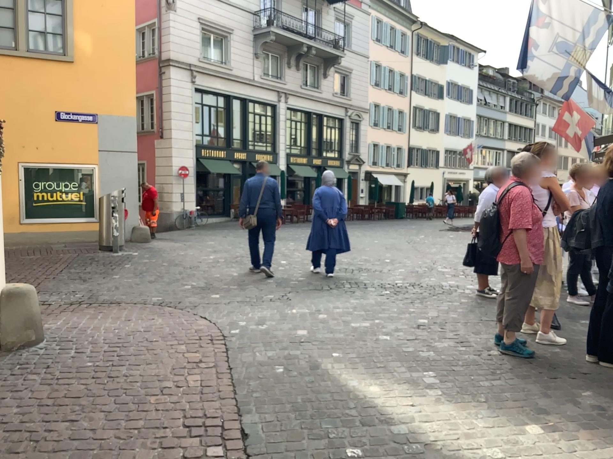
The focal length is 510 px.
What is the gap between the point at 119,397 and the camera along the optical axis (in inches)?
127

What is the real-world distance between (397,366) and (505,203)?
149 centimetres

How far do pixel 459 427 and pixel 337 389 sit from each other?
84cm

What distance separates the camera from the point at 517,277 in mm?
3949

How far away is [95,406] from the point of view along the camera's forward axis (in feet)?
10.1

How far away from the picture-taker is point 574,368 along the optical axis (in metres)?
3.67

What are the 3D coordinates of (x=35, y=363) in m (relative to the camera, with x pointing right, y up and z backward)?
(-1.92, -0.97, -3.72)

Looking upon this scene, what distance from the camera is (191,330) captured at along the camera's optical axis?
4668mm

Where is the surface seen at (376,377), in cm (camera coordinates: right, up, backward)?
(51, -102, -354)

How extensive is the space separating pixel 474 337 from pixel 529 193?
1301mm

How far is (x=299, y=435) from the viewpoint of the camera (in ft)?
9.15

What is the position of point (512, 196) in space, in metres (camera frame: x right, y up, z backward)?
(1.59, 0.25, -3.87)

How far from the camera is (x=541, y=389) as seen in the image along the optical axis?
10.8ft

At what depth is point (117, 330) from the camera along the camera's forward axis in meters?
4.57

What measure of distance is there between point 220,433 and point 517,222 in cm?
259

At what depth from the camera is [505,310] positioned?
406cm
